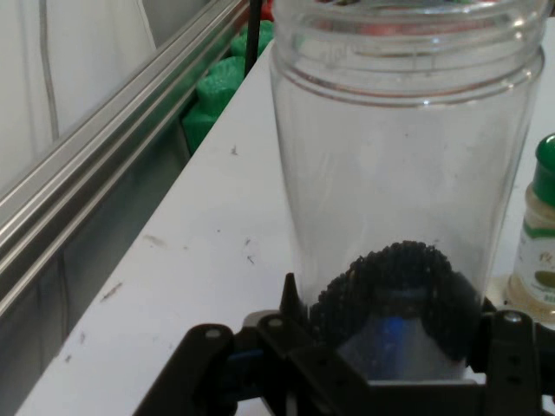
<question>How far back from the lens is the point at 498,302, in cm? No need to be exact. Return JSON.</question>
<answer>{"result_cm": 31}</answer>
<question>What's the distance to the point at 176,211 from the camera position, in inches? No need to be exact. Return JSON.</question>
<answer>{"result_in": 17}</answer>
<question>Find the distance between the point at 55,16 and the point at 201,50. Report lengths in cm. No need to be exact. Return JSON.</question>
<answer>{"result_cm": 24}</answer>
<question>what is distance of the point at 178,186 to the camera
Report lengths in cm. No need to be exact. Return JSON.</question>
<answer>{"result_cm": 46}</answer>
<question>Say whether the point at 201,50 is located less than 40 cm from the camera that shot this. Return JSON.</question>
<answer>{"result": false}</answer>
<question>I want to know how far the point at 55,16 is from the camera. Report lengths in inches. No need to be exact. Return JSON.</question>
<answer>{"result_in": 24}</answer>
